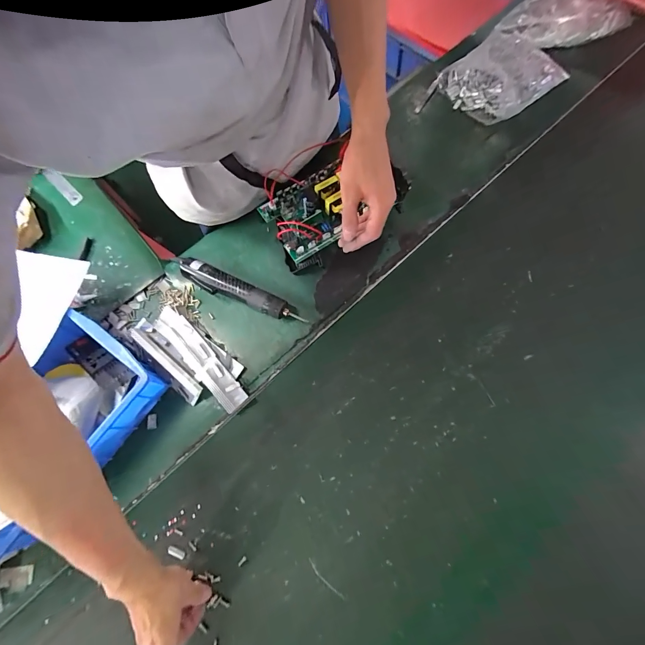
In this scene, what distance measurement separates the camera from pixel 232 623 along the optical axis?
1.454ft

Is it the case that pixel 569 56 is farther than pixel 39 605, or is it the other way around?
pixel 569 56

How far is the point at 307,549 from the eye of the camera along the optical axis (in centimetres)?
46.1

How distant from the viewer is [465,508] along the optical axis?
46.0cm

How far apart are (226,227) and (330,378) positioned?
33.9 centimetres

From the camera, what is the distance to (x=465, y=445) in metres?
0.488

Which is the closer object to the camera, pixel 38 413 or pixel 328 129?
pixel 38 413

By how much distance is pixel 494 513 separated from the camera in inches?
17.91

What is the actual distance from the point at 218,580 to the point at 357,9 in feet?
2.304

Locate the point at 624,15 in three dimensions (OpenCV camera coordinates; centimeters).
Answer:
(59.6, -60.4, 64.7)

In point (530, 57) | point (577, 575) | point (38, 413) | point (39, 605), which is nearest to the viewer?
point (38, 413)

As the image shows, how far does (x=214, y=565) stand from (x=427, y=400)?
38.6cm

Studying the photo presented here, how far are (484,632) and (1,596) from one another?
0.640 meters

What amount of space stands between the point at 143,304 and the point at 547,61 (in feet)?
2.907

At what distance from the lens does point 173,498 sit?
48.8cm

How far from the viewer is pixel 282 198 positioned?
0.562 m

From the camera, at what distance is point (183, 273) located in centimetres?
56.3

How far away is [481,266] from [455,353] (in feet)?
0.544

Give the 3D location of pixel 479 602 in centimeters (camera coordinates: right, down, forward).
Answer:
(19.9, 35.5, 41.7)

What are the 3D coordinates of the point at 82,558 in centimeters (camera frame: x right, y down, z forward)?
(-21.9, 21.5, 30.0)

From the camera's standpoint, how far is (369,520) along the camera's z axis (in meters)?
0.469

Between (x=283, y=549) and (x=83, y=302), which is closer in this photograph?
(x=283, y=549)

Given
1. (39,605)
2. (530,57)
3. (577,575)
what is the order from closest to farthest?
(577,575)
(39,605)
(530,57)
